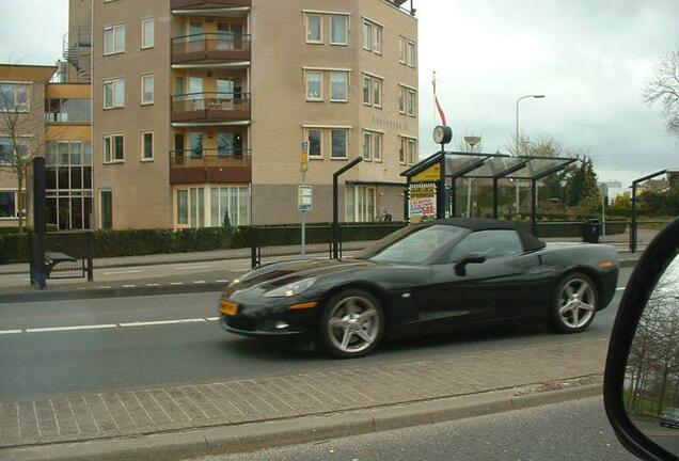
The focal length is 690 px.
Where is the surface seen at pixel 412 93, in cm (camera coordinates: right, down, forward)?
(491, -922, 4616)

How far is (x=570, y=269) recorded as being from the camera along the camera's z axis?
826 centimetres

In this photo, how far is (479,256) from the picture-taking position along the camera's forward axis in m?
7.77

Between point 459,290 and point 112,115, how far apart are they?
38445 mm

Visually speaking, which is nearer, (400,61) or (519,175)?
(519,175)

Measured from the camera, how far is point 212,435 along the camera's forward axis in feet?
14.6

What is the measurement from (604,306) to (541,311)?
1.04 m

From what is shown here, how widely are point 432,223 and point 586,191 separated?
56537mm

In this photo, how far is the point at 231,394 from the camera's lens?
5.42m

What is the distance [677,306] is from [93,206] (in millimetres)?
44262

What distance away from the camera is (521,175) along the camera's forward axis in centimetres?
1812

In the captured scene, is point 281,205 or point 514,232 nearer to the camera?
point 514,232

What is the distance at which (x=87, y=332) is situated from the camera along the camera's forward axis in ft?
29.0

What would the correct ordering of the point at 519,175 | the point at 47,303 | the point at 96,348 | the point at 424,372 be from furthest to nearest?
the point at 519,175 → the point at 47,303 → the point at 96,348 → the point at 424,372

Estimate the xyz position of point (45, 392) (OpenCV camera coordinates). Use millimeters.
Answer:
(-2494, 1371, 5824)

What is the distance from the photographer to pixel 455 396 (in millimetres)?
5418

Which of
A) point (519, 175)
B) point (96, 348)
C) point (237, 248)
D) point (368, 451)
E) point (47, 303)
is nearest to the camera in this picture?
point (368, 451)

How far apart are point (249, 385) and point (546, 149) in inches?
2557

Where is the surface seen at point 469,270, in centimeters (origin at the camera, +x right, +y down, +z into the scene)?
(144, 44, 762)

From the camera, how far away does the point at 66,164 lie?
49219 millimetres

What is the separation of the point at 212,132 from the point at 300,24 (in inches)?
320

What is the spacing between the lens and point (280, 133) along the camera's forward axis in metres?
39.2

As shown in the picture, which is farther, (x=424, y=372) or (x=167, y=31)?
(x=167, y=31)
